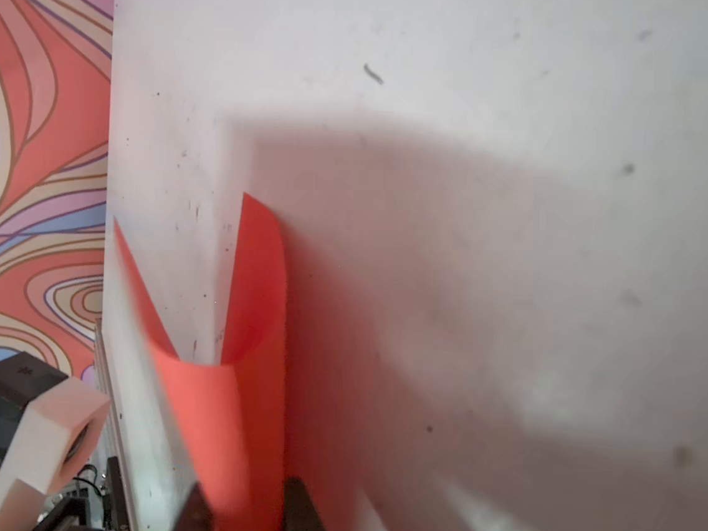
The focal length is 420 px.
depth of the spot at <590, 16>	6.2 cm
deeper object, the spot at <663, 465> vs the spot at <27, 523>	the spot at <27, 523>
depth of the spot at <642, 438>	6.2 cm
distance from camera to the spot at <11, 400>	13.0 cm
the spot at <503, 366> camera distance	7.4 cm
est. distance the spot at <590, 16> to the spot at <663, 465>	5.3 cm
